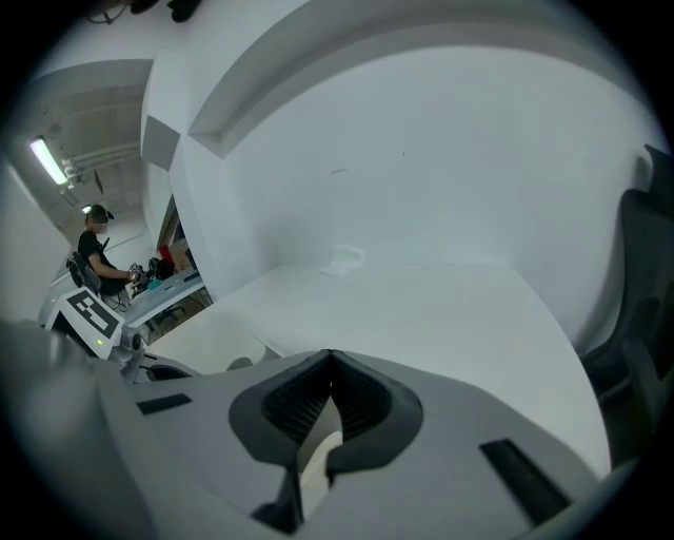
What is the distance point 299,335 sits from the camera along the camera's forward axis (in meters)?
0.27

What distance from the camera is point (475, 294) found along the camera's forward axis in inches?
9.62

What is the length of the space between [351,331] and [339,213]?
0.34 metres

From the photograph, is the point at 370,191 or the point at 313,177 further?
the point at 313,177

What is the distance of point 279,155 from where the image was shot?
454 millimetres

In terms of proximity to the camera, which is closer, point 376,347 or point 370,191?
point 376,347

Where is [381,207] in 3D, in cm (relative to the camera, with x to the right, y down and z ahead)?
(12.0, -16.5, 39.1)

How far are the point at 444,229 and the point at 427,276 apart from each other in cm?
12.7

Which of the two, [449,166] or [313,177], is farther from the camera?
[313,177]

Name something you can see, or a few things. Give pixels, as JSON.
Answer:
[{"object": "glasses case", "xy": [226, 353]}, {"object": "person", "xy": [100, 254]}]

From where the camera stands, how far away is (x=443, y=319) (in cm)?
22.2

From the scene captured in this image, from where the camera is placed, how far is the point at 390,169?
0.34 m

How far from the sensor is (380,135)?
1.013 ft

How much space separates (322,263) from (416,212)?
1.126 ft

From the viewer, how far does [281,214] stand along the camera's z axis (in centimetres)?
56.1

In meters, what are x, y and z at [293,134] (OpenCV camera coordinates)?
(-0.133, -0.426, 0.399)

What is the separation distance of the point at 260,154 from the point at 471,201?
0.68m

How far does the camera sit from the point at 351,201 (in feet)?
1.39
